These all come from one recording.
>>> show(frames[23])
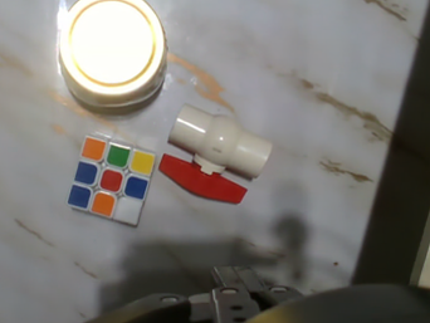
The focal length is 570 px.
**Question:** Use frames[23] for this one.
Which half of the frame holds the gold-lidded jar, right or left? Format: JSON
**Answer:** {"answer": "left"}

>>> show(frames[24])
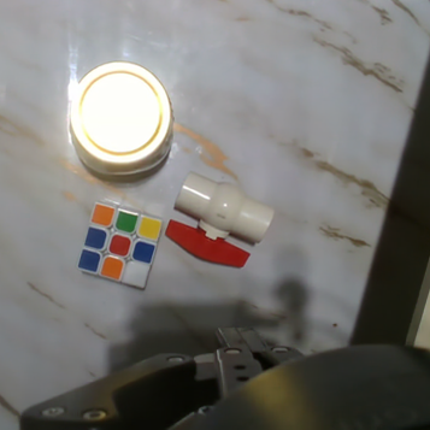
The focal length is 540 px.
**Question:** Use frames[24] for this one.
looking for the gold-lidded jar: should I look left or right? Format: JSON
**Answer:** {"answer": "left"}

